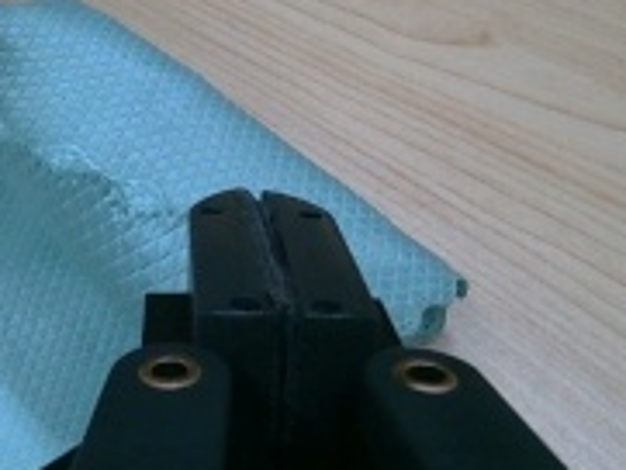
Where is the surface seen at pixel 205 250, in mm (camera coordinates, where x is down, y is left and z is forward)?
(2, 13, 91)

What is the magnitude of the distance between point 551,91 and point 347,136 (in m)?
0.055

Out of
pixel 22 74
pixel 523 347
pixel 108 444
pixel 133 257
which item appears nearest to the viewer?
pixel 108 444

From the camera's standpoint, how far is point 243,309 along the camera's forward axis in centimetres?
8.1

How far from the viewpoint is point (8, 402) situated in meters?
0.153

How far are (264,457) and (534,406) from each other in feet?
0.305

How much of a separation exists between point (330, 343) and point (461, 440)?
18 mm

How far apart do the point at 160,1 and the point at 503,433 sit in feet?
0.626

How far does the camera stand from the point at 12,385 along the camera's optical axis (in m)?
0.155

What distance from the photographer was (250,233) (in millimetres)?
98

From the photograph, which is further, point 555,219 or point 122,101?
point 555,219

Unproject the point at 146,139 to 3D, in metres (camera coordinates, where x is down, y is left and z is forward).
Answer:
(-0.018, 0.032, 0.143)

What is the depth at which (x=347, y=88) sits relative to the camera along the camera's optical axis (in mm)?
206

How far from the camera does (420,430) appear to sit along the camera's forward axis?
0.222ft

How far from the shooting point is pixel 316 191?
0.142 metres

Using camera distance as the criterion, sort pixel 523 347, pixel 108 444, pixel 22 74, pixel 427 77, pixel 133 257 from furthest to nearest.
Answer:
pixel 427 77 > pixel 523 347 > pixel 22 74 > pixel 133 257 > pixel 108 444

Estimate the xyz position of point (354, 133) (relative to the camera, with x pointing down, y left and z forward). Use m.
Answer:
(-0.026, -0.010, 0.198)

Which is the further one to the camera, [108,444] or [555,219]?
[555,219]

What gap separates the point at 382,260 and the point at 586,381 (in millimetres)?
60

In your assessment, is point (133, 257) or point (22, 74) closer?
point (133, 257)

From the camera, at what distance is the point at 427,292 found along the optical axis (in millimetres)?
134

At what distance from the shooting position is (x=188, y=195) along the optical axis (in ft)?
0.435

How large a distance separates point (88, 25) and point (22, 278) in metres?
0.061
